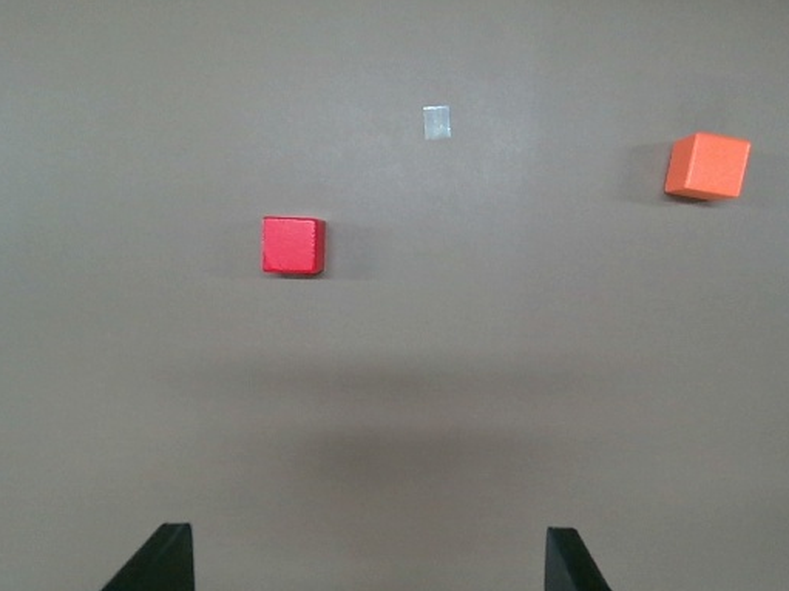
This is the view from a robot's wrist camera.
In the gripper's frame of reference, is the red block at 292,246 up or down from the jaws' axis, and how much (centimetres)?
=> 9 up
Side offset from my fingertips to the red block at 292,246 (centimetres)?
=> 9 to the left
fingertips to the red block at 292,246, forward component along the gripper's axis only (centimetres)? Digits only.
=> 38
